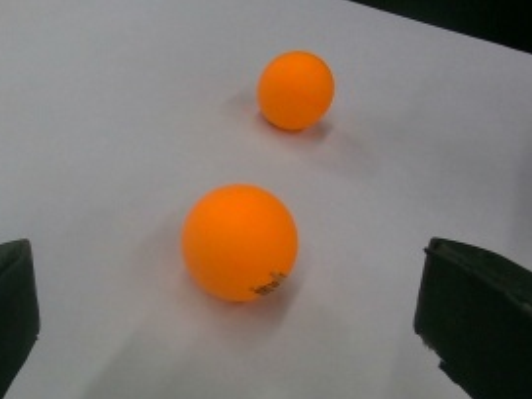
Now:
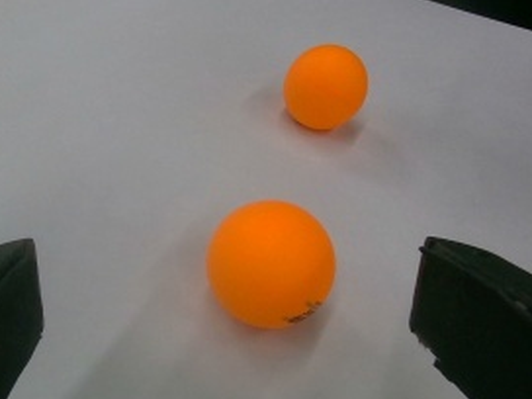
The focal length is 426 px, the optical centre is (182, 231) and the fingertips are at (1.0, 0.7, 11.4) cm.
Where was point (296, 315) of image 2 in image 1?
[261, 286]
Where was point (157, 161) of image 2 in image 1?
[139, 159]
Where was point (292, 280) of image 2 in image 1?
[257, 253]
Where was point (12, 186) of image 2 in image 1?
[4, 185]
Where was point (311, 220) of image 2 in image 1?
[276, 201]
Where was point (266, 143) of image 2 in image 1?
[242, 142]
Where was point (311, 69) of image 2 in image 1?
[282, 73]
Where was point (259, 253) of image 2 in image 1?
[227, 229]
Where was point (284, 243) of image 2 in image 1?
[251, 221]
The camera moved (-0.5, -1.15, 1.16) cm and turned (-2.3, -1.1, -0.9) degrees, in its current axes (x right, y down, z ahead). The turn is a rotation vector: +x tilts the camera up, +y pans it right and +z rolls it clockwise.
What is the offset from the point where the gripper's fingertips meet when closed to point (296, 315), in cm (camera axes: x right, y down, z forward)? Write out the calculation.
In image 1: (261, 286)
Lens distortion: small
Without the rotation = (261, 286) rotated by (2.3, 1.1, 0.9) degrees = (268, 270)
Shift in y = 270 − 315 = -45 px
Pixels from centre = 270 − 231 = 39 px
Depth = (focal length × move down − pixels from centre × move ahead) ÷ shift = (426 × (-1.15) − 39 × 1.16) ÷ (-45) = (-489.9 − 45.24) ÷ (-45) = -535.14 ÷ (-45) = 11.9 cm
Right of the camera = (x − centre x) × depth ÷ focal length = (296 − 182) × 11.9 ÷ 426 = 3.2 cm
Down from the camera = (y − centre y) × depth ÷ focal length = (315 − 231) × 11.9 ÷ 426 = 2.3 cm
From the fingertips = (right, down, depth) − fingertips = (3.2, 2.3, 11.9) − (1.0, 0.7, 11.4) = (2.2, 1.6, 0.5) cm
Would the fingertips close on that exact spot? maybe
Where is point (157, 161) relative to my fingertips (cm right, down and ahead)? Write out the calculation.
In image 1: (139, 159)
Lens distortion: small
Without the rotation = (139, 159) rotated by (2.3, 1.1, 0.9) degrees = (148, 141)
Shift in y = 141 − 161 = -20 px
Pixels from centre = 141 − 231 = -90 px
Depth = (focal length × move down − pixels from centre × move ahead) ÷ shift = (426 × (-1.15) − (-90) × 1.16) ÷ (-20) = (-489.9 − (-104.4)) ÷ (-20) = -385.5 ÷ (-20) = 19.3 cm
Right of the camera = (x − centre x) × depth ÷ focal length = (157 − 182) × 19.3 ÷ 426 = -1.1 cm
Down from the camera = (y − centre y) × depth ÷ focal length = (161 − 231) × 19.3 ÷ 426 = -3.2 cm
From the fingertips = (right, down, depth) − fingertips = (-1.1, -3.2, 19.3) − (1.0, 0.7, 11.4) = (-2.1, -3.9, 7.9) cm
Would the fingertips close on that exact spot? no
